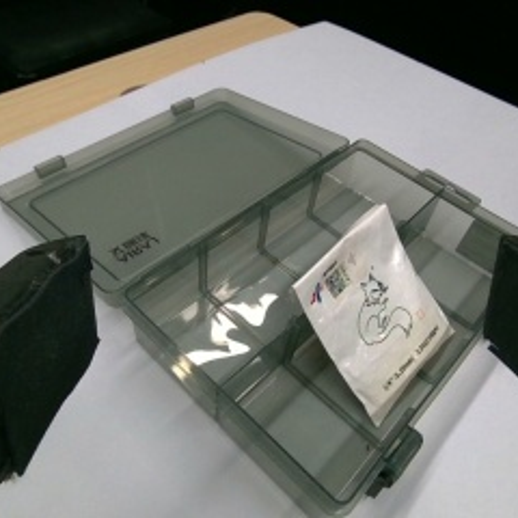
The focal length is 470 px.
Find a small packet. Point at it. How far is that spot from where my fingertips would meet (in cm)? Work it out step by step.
Where the fingertips would meet: at (301, 290), depth ≈ 11.4 cm
Small packet: at (374, 311), depth ≈ 23.9 cm
Ahead = object depth − fingertip depth = 23.9 − 11.4 = 12.5 cm
Right of the fingertips ≈ 4.8 cm
Down from the fingertips ≈ 1.9 cm
Straight-line distance = √(ahead² + right² + down²) = √(12.5² + 4.8² + 1.9²) = 13.5 cm
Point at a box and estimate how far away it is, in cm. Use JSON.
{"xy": [212, 199], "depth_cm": 31.7}
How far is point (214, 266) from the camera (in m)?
0.273
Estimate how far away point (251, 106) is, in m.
0.377
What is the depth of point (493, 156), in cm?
39.4
